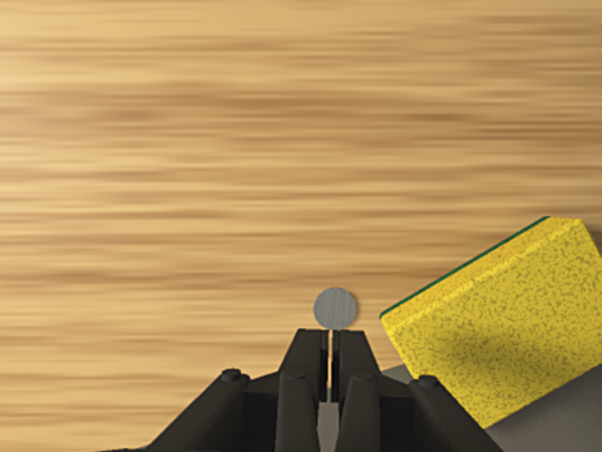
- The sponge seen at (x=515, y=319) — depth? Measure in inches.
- About 7.8 inches.
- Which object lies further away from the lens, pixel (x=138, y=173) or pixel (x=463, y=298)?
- Pixel (x=138, y=173).
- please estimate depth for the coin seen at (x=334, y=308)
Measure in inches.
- About 9.2 inches.
